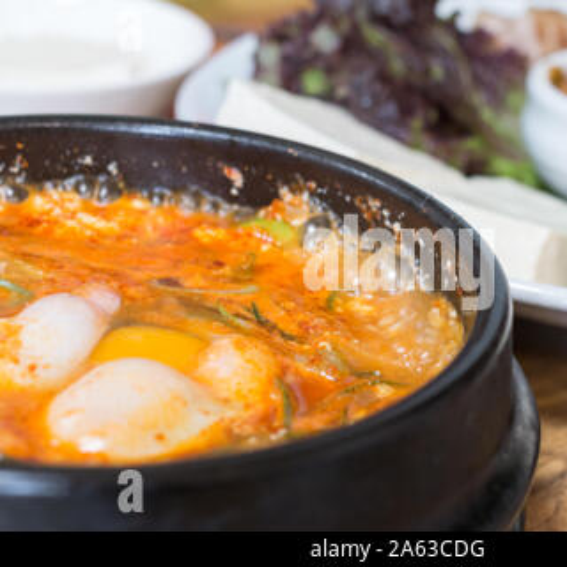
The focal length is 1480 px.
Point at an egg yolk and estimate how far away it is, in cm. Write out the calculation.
Position in the image: (149, 346)
Edges: (98, 344), (201, 349)
Apparent size = √((201 - 98)² + (349 - 344)²) = 103 px
Physical size ≈ 2.5 cm
Distance from the camera = focal length × physical size / apparent size = 1480 × 2.5 / 103 = 35.9 cm
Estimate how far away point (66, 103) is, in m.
0.562
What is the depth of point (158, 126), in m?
0.397
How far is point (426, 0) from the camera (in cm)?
65.2
